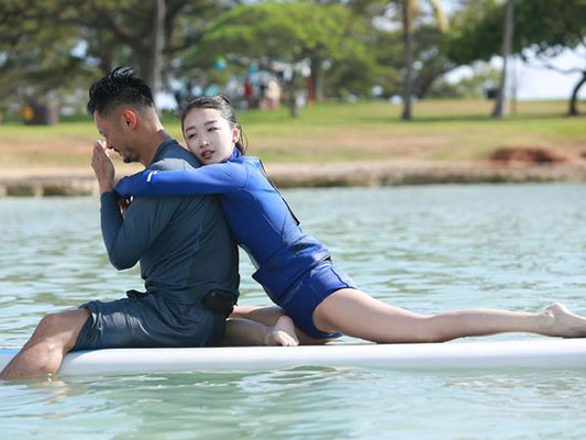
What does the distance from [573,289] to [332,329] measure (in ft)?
10.3

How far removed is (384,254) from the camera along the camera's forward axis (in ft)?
33.5

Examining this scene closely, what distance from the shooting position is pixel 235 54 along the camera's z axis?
144ft

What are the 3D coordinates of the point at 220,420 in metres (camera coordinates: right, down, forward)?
(-0.26, 0.72, 4.19)

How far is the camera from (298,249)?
492cm

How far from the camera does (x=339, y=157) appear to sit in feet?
86.9

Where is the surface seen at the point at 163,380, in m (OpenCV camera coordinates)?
(-0.54, 0.66, 4.85)

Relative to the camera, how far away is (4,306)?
740 centimetres

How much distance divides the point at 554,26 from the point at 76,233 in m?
30.1

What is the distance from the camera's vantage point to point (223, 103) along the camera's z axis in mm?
4975

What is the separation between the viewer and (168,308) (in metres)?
4.86

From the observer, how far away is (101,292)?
26.7ft

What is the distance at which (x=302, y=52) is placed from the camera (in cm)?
4872

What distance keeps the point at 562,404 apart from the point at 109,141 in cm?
211

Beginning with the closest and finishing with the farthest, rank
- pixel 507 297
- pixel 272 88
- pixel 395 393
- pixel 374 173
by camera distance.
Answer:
pixel 395 393
pixel 507 297
pixel 374 173
pixel 272 88

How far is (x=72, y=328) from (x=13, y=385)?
0.33 meters

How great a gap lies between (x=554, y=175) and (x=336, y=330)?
18.2 m

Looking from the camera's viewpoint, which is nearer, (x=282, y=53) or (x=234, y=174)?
(x=234, y=174)

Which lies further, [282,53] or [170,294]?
[282,53]

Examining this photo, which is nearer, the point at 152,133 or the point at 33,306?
the point at 152,133

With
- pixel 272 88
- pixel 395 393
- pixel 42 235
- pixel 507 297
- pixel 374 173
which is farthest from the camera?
pixel 272 88

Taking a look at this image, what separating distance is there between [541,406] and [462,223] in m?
9.32

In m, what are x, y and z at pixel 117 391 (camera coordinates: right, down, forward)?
(-0.71, 0.69, 4.70)
